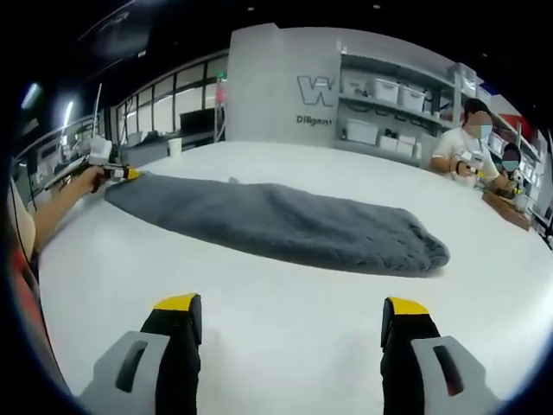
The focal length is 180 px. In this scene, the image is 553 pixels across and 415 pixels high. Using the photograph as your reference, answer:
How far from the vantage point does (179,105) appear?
3.156 metres

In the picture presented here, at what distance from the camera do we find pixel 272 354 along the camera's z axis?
104mm

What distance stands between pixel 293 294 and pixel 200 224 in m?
0.158

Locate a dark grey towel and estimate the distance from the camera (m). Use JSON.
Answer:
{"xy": [286, 225], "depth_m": 0.239}

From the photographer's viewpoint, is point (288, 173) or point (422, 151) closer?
point (288, 173)

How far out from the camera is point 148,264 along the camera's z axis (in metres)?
0.165

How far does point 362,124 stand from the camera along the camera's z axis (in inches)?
74.30

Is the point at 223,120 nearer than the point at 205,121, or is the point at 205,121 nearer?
the point at 223,120

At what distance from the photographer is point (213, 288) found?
0.154 metres

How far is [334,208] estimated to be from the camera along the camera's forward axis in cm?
29.2

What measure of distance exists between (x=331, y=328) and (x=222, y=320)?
89mm

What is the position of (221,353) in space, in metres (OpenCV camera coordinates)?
(-0.047, 0.101, 0.100)

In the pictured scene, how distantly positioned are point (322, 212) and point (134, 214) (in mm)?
342

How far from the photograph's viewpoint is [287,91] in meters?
2.237

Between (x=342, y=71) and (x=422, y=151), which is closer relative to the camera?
(x=422, y=151)

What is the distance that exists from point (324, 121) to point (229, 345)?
2.731 m

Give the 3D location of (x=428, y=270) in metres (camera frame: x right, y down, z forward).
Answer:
(0.178, 0.069, 0.171)

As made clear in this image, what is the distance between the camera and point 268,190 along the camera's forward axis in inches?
12.45

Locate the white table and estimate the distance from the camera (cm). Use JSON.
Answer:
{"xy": [286, 346], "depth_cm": 11.1}
